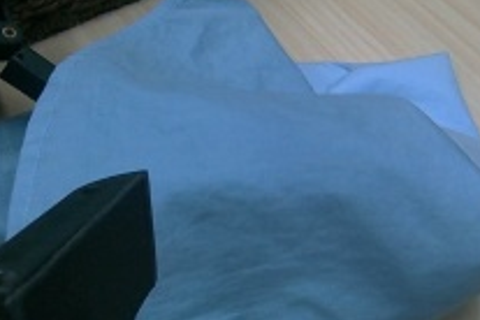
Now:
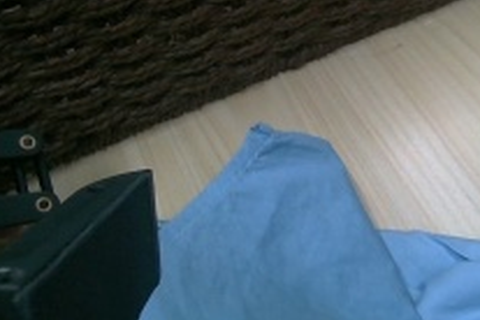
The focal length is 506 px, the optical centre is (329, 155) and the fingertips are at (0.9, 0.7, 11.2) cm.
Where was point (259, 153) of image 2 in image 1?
out of view
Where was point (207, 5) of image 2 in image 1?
out of view
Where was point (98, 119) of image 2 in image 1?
out of view
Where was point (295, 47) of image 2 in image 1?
out of view
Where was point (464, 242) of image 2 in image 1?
[359, 64]
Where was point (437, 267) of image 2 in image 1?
[337, 78]
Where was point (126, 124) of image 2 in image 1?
[73, 8]
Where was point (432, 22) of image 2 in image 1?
out of view
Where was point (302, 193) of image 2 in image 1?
[225, 24]
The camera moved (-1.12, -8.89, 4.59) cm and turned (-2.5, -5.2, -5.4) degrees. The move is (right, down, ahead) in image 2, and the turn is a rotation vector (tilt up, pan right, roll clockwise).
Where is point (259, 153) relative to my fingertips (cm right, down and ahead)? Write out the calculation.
Match in image 1: out of view, so can't triangulate
Depth by eye: about 19.0 cm
Right of the camera = (x - centre x) * depth / focal length = (259 - 329) * 19.0 / 506 = -2.6 cm
Down from the camera = (y - centre y) * depth / focal length = (153 - 155) * 19.0 / 506 = -0.1 cm
Offset = (right, down, depth) - fingertips = (-2.6, -0.1, 19.0) - (0.9, 0.7, 11.2) = (-3.5, -0.8, 7.8) cm
Between the fingers? no
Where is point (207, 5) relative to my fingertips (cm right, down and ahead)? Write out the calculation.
Match in image 1: out of view, so can't triangulate
Depth by eye: about 21.4 cm
Right of the camera = (x - centre x) * depth / focal length = (207 - 329) * 21.4 / 506 = -5.2 cm
Down from the camera = (y - centre y) * depth / focal length = (5 - 155) * 21.4 / 506 = -6.3 cm
Offset = (right, down, depth) - fingertips = (-5.2, -6.3, 21.4) - (0.9, 0.7, 11.2) = (-6.1, -7.0, 10.2) cm
Between the fingers? no
